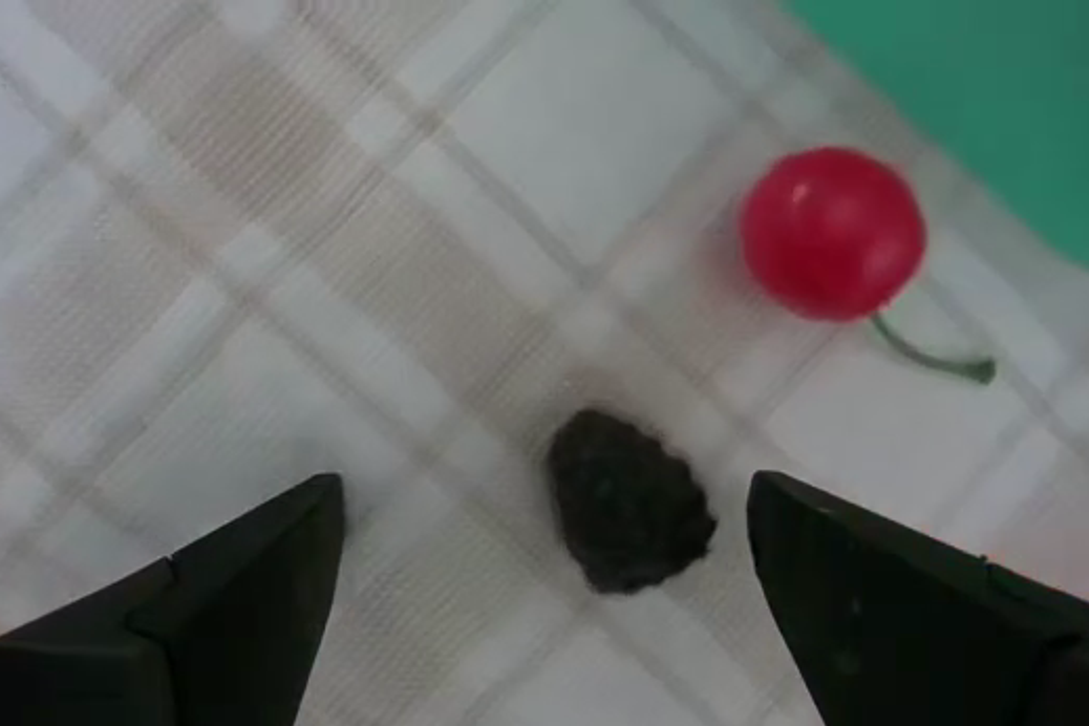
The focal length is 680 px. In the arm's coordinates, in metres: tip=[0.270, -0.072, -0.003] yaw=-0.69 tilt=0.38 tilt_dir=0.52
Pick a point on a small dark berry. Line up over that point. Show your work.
Small dark berry: at (630, 500)
Spot straight below the gripper: (528, 503)
Offset right in the picture ≈ 0.011 m
Offset up in the picture ≈ 0.003 m
Picture right, in the arm's axes = (cos(yaw), sin(yaw)) = (cos(-0.69), sin(-0.69)) = (0.771, -0.637)
Picture up, in the arm's axes = (-sin(yaw), cos(yaw)) = (0.637, 0.771)
Move = offset right × picture right + offset up × picture up = 0.011 × (0.771, -0.637) + 0.003 × (0.637, 0.771) = (0.010, -0.005) m
Target = tip + move = (0.270, -0.072) + (0.010, -0.005) = (0.280, -0.077) m
Distance to move = √(0.010² + (-0.005)²) = 0.011 m
Lined up before the move (within 0.02 m)? 0.011 < 0.02, so yes
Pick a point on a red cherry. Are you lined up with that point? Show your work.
Red cherry: at (836, 231)
Spot straight below the gripper: (528, 503)
Offset right in the picture ≈ 0.039 m
Offset up in the picture ≈ 0.040 m
Picture right, in the arm's axes = (cos(yaw), sin(yaw)) = (cos(-0.69), sin(-0.69)) = (0.771, -0.637)
Picture up, in the arm's axes = (-sin(yaw), cos(yaw)) = (0.637, 0.771)
Move = offset right × picture right + offset up × picture up = 0.039 × (0.771, -0.637) + 0.040 × (0.637, 0.771) = (0.056, 0.006) m
Target = tip + move = (0.270, -0.072) + (0.056, 0.006) = (0.326, -0.066) m
Distance to move = √(0.056² + 0.006²) = 0.056 m
Lined up (within 0.02 m)? 0.056 ≥ 0.02, so no
